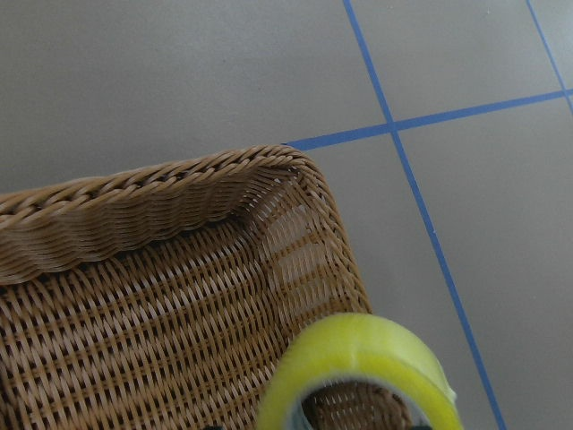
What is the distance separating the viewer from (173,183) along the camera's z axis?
0.23 m

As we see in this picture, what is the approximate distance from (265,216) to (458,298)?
24.3cm

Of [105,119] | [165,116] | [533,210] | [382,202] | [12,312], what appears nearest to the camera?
[12,312]

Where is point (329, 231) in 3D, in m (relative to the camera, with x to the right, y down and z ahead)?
(0.027, 0.009, 0.266)

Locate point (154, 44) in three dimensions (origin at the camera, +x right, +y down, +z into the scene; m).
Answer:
(-0.100, -0.131, 0.315)

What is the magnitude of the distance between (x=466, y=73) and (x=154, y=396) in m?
0.49

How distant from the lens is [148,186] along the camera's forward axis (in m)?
0.22

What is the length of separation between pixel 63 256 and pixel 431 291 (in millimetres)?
318

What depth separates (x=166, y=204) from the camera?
0.786 ft

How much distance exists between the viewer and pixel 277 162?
256mm

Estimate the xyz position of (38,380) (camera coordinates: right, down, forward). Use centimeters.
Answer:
(-13.2, 8.7, 21.9)

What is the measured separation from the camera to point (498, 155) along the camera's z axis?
0.51 meters

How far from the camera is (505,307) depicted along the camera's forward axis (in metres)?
0.45

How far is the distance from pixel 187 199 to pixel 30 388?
129 millimetres

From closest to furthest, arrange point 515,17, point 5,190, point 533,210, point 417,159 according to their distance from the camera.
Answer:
point 5,190, point 417,159, point 533,210, point 515,17

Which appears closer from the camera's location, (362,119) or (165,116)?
(165,116)

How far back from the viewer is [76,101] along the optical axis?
0.911 feet

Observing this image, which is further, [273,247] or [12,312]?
[273,247]

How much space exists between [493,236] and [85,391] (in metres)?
0.43

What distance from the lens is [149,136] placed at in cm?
29.7

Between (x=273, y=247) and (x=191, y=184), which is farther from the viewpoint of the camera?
(x=273, y=247)

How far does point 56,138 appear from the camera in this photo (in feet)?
0.88

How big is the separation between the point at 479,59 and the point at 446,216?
0.24 metres
